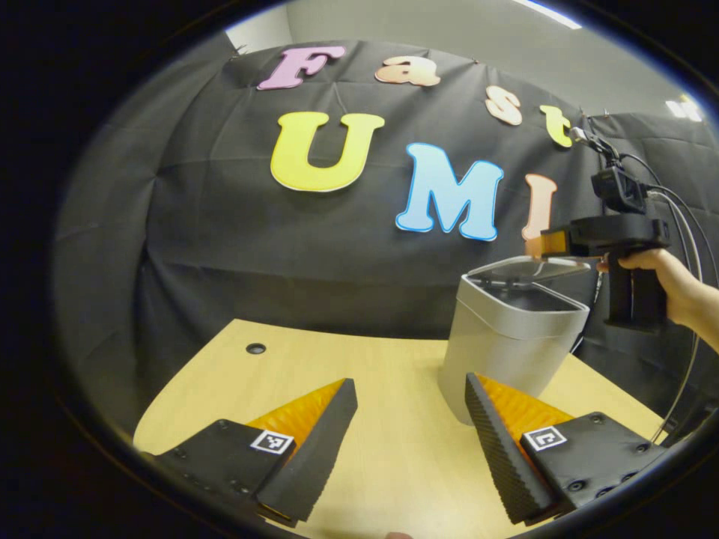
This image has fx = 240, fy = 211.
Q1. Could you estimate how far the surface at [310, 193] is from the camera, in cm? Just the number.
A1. 67.2

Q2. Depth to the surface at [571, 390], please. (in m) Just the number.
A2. 0.379

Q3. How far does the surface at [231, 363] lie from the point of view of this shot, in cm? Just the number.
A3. 50.6

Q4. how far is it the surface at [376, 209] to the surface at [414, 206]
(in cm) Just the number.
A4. 11.3

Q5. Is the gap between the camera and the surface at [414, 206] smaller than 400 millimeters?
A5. no

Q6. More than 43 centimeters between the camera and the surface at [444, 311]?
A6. yes

